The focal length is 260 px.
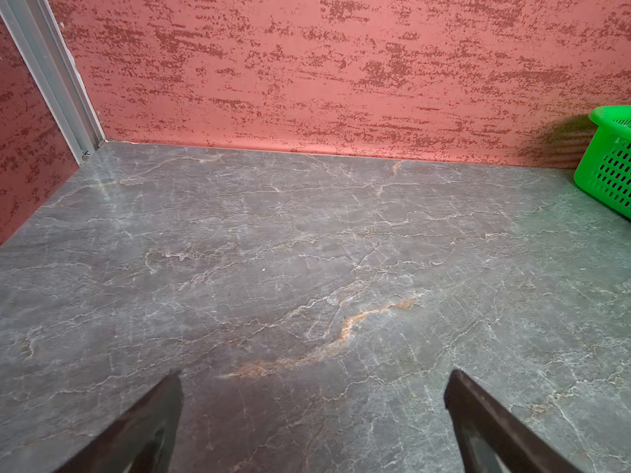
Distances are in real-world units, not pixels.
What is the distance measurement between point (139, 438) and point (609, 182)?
22.78 inches

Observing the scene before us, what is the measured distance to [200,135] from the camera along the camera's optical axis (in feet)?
1.39

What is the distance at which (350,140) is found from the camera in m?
0.45

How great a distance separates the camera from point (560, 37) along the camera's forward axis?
0.36 m

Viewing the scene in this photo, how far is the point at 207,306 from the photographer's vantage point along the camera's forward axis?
21.9 cm

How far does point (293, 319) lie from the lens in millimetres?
219

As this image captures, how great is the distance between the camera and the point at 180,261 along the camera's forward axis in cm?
24.8

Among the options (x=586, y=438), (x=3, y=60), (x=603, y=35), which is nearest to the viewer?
(x=586, y=438)

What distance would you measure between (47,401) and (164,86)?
362mm

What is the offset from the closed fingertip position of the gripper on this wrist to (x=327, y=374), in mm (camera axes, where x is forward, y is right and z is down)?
(98, 10, 43)

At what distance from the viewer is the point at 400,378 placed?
19.7 centimetres

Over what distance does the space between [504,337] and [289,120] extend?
1.223 feet

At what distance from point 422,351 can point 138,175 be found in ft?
1.19

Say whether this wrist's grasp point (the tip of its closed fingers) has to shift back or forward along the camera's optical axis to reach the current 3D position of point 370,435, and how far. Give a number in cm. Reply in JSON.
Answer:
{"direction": "forward", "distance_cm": 7.6}

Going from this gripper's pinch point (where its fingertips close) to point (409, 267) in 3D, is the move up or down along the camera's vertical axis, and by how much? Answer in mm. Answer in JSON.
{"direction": "up", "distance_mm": 20}

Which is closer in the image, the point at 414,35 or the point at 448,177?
the point at 414,35

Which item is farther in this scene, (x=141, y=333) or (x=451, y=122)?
(x=451, y=122)

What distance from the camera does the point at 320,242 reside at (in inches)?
11.18

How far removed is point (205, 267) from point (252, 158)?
19.2 cm

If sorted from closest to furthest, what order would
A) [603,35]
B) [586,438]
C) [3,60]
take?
[586,438] → [3,60] → [603,35]

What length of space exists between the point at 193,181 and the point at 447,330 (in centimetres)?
31.8

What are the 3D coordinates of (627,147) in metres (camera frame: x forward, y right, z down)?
(0.354, 0.414, -0.111)

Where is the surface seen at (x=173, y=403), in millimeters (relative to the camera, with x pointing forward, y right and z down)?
(89, -47, 52)

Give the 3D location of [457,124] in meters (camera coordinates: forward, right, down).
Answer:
(0.439, 0.234, -0.173)

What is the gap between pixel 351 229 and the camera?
304 millimetres

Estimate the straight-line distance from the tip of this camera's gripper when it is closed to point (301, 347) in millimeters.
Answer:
114

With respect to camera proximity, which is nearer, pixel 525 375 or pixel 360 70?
pixel 525 375
